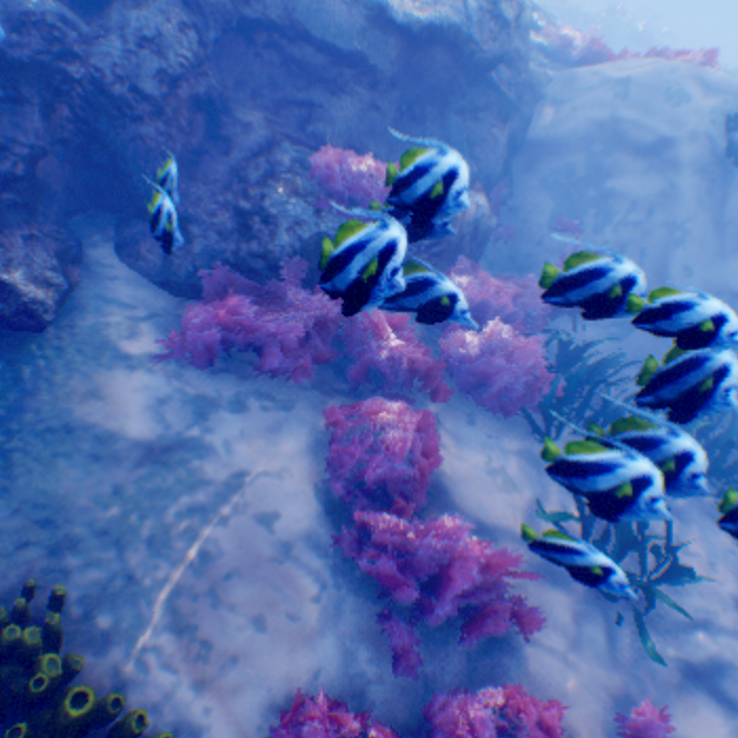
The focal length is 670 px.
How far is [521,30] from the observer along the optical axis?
10639mm

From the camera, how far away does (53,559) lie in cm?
474

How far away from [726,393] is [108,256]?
5.78 m

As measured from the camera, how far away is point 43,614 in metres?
4.55

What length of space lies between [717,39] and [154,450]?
5928 cm

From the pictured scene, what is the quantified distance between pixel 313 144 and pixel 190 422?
4.08 metres

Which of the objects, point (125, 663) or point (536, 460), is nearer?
point (125, 663)

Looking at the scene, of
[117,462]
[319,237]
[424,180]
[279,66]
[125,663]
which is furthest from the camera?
[279,66]

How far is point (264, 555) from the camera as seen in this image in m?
5.30

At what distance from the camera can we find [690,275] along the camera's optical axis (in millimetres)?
10689

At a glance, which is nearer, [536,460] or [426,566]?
[426,566]

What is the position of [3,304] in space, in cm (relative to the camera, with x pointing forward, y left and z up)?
(552, 295, 54)

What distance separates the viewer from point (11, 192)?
6.24 m

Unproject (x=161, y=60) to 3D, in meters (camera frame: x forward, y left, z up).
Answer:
(6.83, 2.14, 3.22)

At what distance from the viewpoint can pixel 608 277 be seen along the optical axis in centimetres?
388

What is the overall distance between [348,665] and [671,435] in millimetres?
2841

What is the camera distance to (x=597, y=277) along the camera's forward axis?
3899mm

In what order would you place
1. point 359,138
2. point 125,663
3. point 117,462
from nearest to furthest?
point 125,663, point 117,462, point 359,138

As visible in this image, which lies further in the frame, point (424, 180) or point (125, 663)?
point (125, 663)

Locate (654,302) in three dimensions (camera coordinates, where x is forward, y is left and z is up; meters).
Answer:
(3.31, -1.43, 0.34)

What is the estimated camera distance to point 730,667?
20.8ft

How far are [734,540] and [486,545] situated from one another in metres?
3.54

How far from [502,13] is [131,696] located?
30.5 ft
